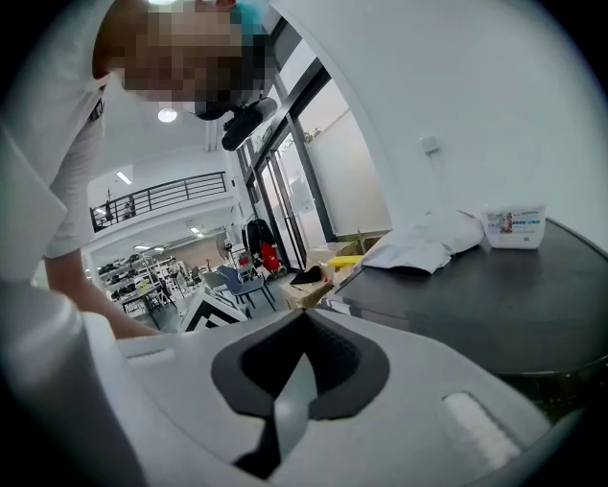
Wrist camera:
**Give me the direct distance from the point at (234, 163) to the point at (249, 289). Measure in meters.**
approximately 3.57 meters

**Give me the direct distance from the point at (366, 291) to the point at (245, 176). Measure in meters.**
approximately 4.03 meters

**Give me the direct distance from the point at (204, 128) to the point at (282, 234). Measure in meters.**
approximately 4.26 meters

